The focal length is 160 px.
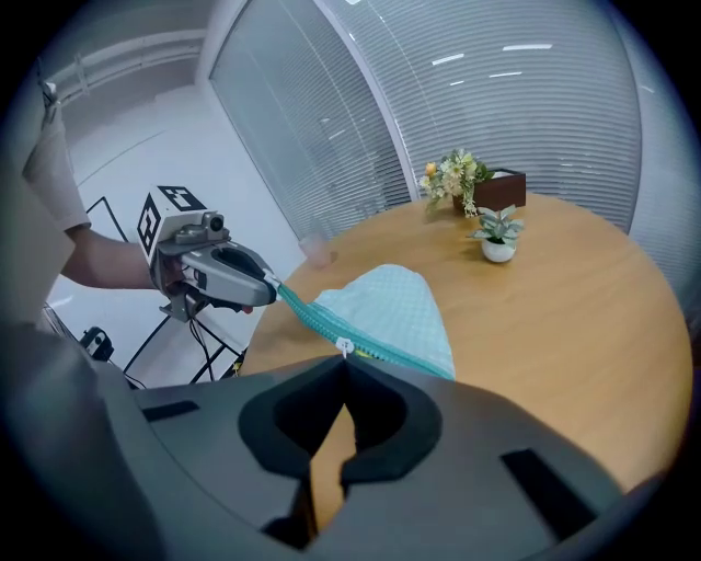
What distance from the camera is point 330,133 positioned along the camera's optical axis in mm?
713

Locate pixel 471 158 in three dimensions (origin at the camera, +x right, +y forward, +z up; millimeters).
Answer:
(302, 302, 298)

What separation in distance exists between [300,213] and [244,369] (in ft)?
4.06

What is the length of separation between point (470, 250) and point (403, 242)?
0.17 metres

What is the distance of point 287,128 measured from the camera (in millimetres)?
790

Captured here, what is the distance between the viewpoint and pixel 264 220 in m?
1.34

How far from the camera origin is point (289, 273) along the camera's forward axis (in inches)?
62.88

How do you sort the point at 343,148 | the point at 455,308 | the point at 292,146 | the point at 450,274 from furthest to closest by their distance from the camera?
the point at 292,146 > the point at 343,148 > the point at 450,274 > the point at 455,308

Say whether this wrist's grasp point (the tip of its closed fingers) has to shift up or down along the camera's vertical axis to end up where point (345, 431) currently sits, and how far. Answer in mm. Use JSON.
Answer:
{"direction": "down", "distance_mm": 128}

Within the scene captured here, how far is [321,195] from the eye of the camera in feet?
3.43

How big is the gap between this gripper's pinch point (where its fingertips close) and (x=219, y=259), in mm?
160

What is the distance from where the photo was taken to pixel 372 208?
0.92 meters

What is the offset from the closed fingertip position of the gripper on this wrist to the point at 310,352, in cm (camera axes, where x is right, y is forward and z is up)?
(-6.2, 16.2, -7.5)

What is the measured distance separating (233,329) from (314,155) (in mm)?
1543

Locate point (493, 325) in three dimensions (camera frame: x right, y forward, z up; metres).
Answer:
(0.192, 0.176, -0.064)

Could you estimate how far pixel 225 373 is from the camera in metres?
1.21

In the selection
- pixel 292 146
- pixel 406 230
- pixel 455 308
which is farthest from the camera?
pixel 292 146

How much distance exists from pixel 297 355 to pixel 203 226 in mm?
248

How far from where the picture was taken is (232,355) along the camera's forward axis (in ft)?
4.09

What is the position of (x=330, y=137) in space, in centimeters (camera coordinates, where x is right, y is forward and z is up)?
(-10.7, 73.2, 76.1)

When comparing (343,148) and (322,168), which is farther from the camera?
(322,168)

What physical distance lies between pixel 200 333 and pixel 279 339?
4.243 ft

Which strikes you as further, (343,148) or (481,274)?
(343,148)

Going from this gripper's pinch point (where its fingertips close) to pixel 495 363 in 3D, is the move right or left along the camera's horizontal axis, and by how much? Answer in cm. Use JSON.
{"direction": "right", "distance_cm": 17.7}

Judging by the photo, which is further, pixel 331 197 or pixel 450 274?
pixel 331 197

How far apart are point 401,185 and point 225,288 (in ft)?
2.81

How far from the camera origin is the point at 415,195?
72.4 cm
